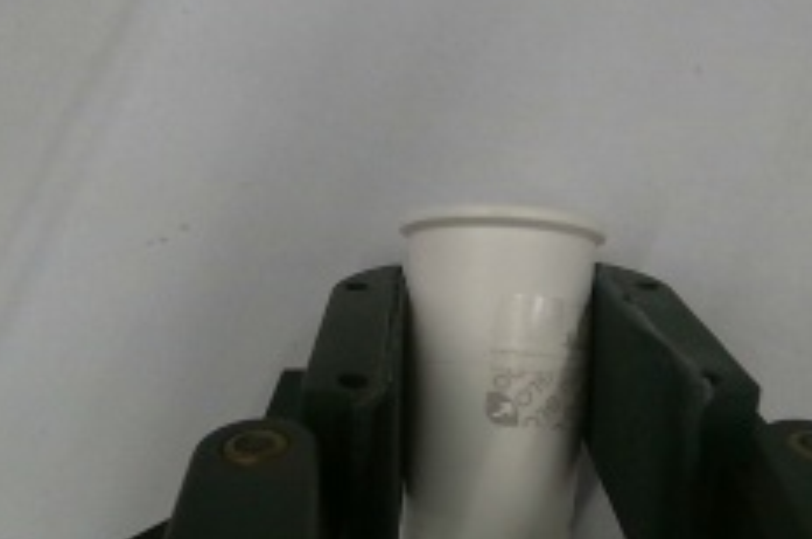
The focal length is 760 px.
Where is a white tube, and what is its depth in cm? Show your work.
Position in the image: (498, 260)
Edge pixels: (412, 473), (573, 476)
Apparent span = sqrt((573 - 412)^2 + (476 - 473)^2) = 161 px
Actual span ≈ 2.0 cm
Distance = focal length * actual span / apparent span = 760 * 2.0 / 161 = 9.4 cm
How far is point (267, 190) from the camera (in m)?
0.119
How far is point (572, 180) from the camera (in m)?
0.115
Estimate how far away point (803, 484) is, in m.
0.067
